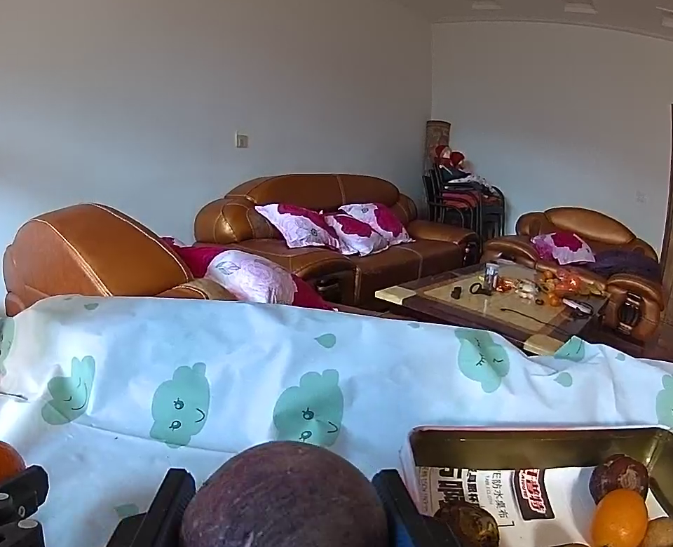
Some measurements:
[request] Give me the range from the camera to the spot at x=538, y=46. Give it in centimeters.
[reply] Maybe 364.1cm.
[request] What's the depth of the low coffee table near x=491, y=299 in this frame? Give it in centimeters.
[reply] I'd say 173.7cm.
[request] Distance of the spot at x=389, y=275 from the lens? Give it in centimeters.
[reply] Approximately 258.8cm.
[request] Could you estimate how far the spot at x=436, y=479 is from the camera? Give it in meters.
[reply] 0.218m from the camera.
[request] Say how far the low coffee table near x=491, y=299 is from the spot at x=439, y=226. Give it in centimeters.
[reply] About 199.7cm, straight-line.
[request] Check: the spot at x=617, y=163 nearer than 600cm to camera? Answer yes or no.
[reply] yes
